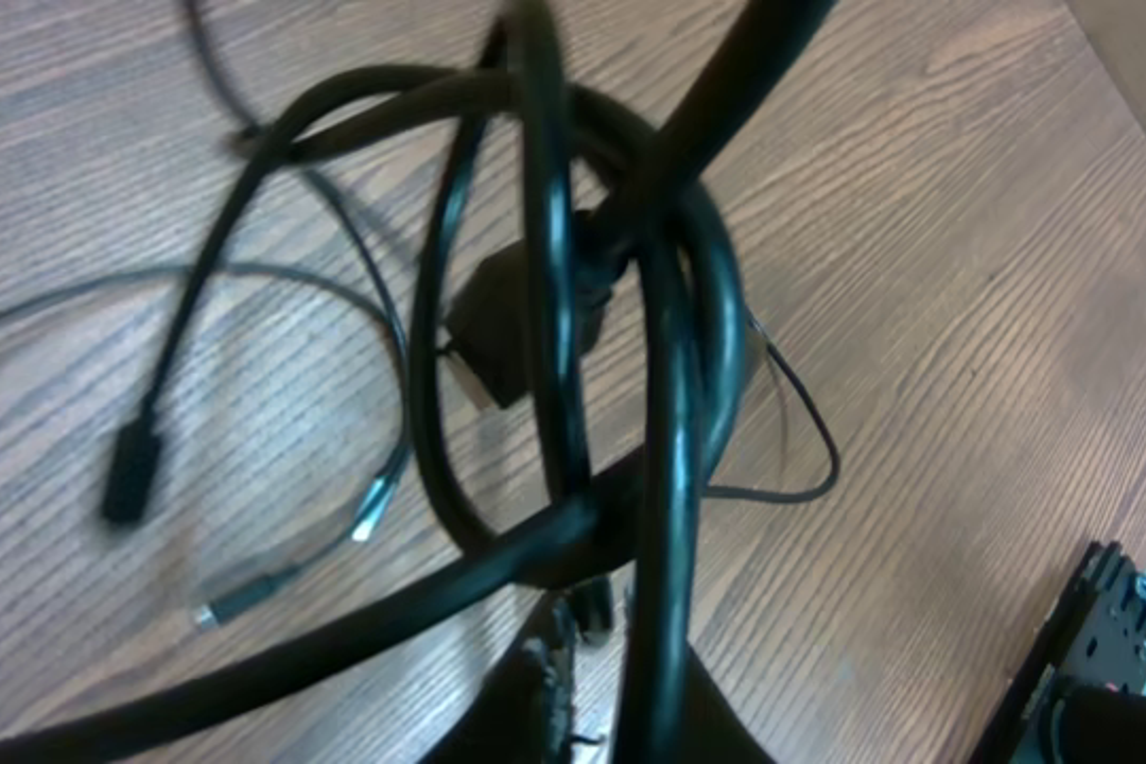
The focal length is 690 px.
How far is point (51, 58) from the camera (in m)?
0.295
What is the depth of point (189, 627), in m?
0.275
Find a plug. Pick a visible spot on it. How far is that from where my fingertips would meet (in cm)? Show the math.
Where the fingertips would meet: pixel (604, 627), depth ≈ 9.5 cm
Plug: pixel (134, 459), depth ≈ 27.8 cm
Forward = object depth - fingertip depth = 27.8 - 9.5 = 18.3 cm
Right of the fingertips ≈ -19.3 cm
Down from the fingertips ≈ -0.3 cm
Distance = sqrt(forward^2 + right^2 + down^2) = sqrt(18.3^2 + (-19.3)^2 + (-0.3)^2) = 26.6 cm
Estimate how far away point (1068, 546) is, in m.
0.515
